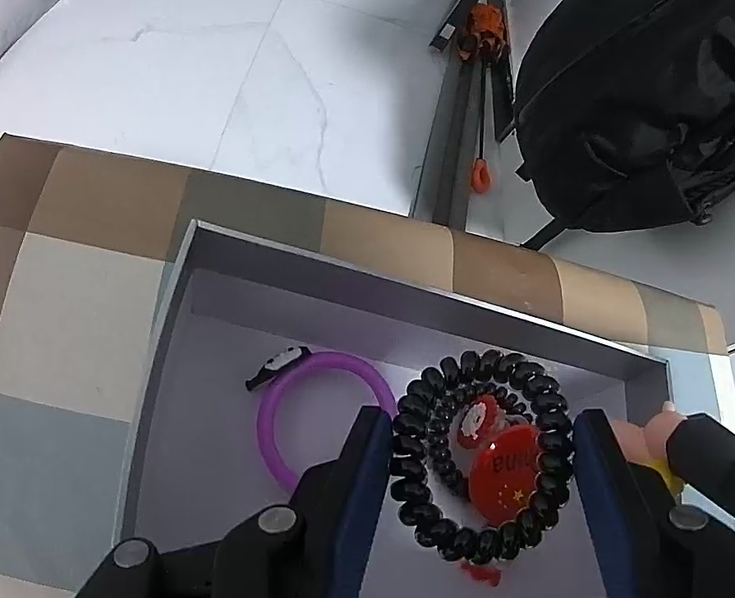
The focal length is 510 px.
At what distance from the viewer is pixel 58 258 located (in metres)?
0.172

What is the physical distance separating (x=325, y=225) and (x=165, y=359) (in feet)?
0.341

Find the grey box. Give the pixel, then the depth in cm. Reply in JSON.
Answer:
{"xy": [385, 322], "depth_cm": 17.2}

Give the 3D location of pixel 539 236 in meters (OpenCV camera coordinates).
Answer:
(0.241, -0.088, 0.680)

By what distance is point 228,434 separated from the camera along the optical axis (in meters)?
0.169

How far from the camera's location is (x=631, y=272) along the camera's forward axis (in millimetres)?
526

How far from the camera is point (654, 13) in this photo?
1.068 feet

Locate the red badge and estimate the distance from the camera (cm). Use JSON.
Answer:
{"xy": [510, 471], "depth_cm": 18.0}

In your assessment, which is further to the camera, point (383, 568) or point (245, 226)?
point (245, 226)

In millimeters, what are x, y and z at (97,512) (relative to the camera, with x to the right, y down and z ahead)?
(-97, 70, 145)

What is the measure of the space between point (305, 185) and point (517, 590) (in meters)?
0.654

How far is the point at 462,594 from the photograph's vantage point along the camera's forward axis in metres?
0.171

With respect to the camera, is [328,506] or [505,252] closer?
[328,506]

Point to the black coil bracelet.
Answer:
(414, 471)

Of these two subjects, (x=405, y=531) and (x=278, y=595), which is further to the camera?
(x=405, y=531)

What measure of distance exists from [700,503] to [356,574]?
238 millimetres

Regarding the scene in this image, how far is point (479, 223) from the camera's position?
2.699 ft

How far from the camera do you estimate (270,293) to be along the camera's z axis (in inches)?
6.41

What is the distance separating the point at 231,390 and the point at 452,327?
8.1cm

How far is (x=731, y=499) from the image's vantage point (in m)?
0.100

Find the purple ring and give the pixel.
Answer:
(282, 430)
